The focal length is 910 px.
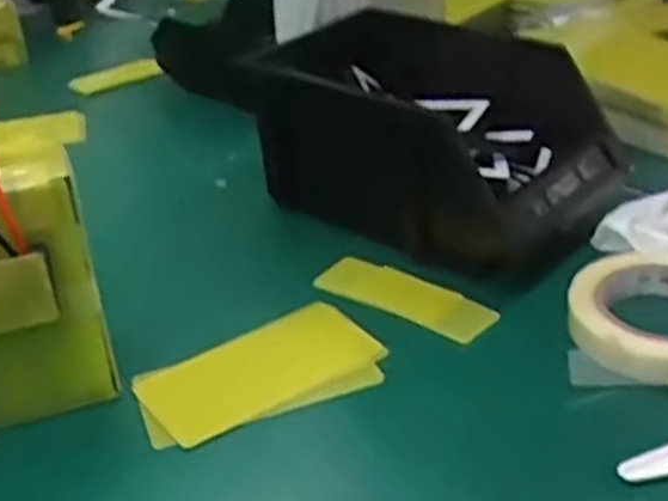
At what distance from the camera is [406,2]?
30.61 inches

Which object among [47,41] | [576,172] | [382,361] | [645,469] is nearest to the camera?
[645,469]

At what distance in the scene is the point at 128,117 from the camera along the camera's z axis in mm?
1011

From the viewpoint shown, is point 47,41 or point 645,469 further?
point 47,41

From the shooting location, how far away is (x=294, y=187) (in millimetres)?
679

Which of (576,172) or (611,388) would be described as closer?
(611,388)

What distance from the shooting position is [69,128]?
861 millimetres

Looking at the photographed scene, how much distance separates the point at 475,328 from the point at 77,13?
2.634 ft

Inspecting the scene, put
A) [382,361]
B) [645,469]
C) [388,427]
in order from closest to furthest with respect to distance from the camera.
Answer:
[645,469]
[388,427]
[382,361]

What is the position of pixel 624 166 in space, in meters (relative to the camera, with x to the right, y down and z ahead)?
(0.214, -0.062, 0.664)

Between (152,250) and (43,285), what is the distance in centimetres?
62.4

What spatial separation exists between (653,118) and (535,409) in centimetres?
35.6

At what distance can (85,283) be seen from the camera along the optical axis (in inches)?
19.48

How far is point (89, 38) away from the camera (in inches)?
45.65

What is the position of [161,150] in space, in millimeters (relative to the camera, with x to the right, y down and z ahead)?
(-186, -109, 988)

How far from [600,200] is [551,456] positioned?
23.3 cm

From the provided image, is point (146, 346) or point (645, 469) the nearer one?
point (645, 469)

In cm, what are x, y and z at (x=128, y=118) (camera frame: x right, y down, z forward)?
(-22.8, -14.6, 101.1)

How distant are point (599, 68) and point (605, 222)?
1.357 feet

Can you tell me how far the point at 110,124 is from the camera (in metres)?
1.044

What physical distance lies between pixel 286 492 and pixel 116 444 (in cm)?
11.0

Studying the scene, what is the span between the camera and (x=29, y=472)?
0.495 metres

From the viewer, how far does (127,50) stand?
1.173m
